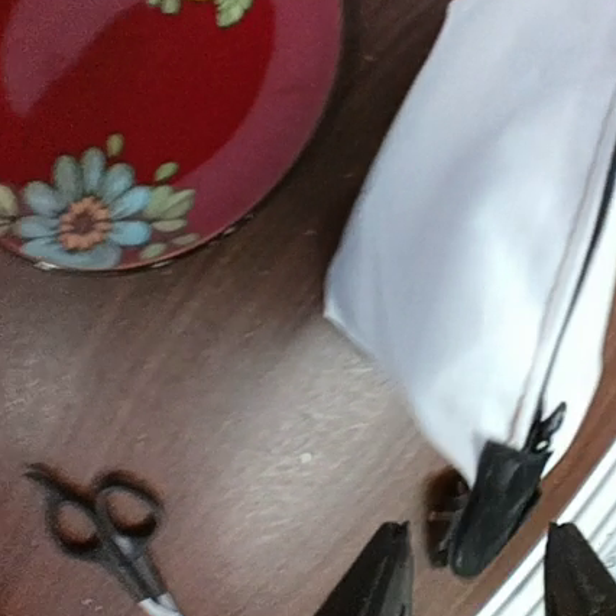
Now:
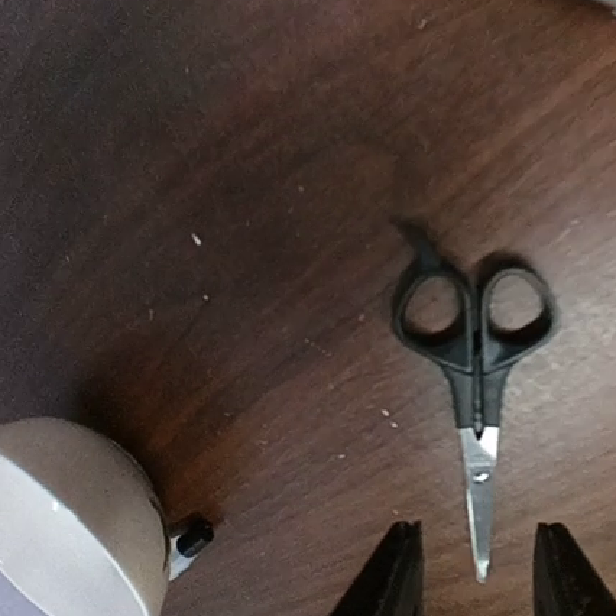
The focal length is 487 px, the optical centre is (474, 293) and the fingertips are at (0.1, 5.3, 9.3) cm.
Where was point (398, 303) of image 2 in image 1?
[52, 527]
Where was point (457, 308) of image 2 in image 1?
[91, 521]
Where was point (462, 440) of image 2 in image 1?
[146, 609]
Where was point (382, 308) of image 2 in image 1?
[44, 532]
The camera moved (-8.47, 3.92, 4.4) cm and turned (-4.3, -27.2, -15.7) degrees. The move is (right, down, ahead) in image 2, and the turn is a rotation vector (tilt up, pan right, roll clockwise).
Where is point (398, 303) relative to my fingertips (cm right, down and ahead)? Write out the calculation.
Same point in image 1: (52, 527)
Lens distortion: too large to triangulate
Estimated depth ≈ 15.9 cm
Right of the camera = (x - centre x) × depth / focal length = (398 - 474) × 15.9 / 487 = -2.5 cm
Down from the camera = (y - centre y) × depth / focal length = (303 - 293) × 15.9 / 487 = 0.3 cm
Offset = (right, down, depth) - fingertips = (-2.5, 0.3, 15.9) - (0.1, 5.3, 9.3) = (-2.6, -5.0, 6.6) cm
Between the fingers? no
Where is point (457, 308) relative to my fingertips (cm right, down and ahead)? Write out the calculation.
Same point in image 1: (91, 521)
Lens distortion: too large to triangulate
Estimated depth ≈ 16.3 cm
Right of the camera = (x - centre x) × depth / focal length = (457 - 474) × 16.3 / 487 = -0.6 cm
Down from the camera = (y - centre y) × depth / focal length = (308 - 293) × 16.3 / 487 = 0.5 cm
Offset = (right, down, depth) - fingertips = (-0.6, 0.5, 16.3) - (0.1, 5.3, 9.3) = (-0.7, -4.8, 7.0) cm
Between the fingers? no
